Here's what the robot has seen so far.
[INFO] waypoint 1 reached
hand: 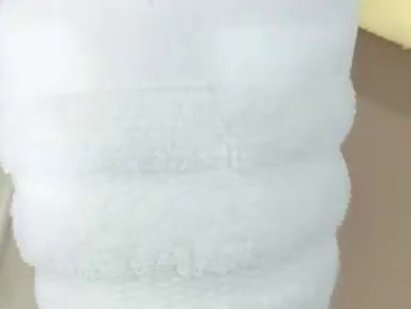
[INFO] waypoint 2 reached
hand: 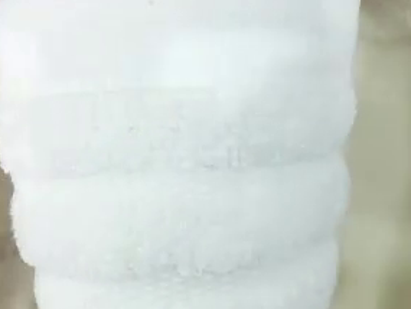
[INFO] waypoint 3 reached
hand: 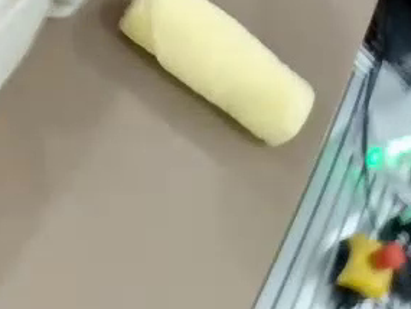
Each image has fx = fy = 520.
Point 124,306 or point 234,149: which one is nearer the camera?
point 124,306
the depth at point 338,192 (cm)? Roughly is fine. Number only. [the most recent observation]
83
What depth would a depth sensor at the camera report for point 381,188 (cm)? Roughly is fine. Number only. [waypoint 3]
88
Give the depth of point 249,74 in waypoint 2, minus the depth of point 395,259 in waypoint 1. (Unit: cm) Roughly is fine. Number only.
-25
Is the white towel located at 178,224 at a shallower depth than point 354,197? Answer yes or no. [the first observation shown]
yes
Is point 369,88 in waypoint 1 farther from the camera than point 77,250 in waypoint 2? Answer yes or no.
yes
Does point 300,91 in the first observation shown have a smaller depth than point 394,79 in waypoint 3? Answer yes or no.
yes
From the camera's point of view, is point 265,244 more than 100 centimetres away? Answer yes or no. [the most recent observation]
no
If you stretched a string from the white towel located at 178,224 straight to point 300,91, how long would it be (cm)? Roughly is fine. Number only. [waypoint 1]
3
